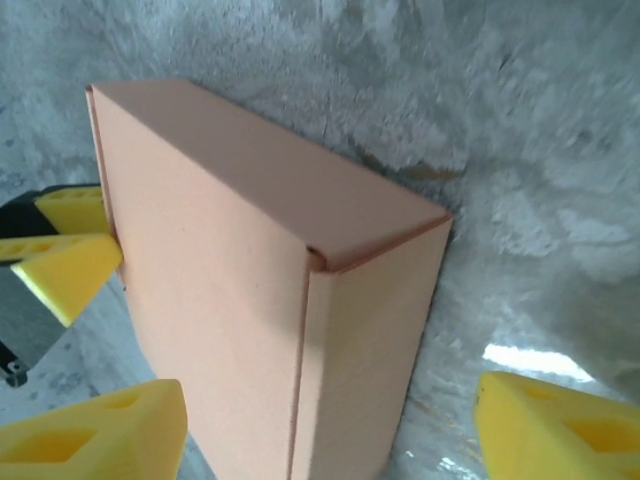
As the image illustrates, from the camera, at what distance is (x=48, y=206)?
24.4 cm

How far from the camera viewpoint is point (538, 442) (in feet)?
0.224

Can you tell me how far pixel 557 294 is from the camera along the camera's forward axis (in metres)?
0.096

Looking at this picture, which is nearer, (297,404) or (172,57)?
(297,404)

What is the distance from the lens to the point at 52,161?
51.8 centimetres

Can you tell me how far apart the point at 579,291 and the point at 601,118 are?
0.114 ft

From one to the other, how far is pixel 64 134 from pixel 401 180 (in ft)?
1.368

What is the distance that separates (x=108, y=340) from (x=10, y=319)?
35.8cm

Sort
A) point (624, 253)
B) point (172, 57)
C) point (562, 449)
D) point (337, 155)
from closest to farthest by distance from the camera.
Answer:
1. point (562, 449)
2. point (624, 253)
3. point (337, 155)
4. point (172, 57)

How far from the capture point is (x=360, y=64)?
0.121 meters

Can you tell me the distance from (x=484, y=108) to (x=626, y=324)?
0.171ft

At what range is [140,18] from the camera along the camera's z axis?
22.6 cm

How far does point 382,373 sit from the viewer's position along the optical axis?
0.120 meters

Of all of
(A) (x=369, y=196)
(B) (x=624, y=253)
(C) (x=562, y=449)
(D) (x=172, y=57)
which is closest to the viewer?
(C) (x=562, y=449)

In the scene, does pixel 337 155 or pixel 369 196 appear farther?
pixel 337 155

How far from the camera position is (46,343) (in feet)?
0.668

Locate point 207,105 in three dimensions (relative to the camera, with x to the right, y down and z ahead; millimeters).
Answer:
(-42, -50, 166)

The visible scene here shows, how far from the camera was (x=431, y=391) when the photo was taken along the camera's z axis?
13.3 centimetres

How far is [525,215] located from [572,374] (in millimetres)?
37

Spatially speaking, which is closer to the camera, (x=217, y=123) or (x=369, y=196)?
(x=369, y=196)

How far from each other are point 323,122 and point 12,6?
1.708ft

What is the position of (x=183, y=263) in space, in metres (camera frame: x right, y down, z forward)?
(-0.045, 0.008, 0.147)

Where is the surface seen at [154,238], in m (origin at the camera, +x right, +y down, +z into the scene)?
(-0.060, -0.001, 0.164)
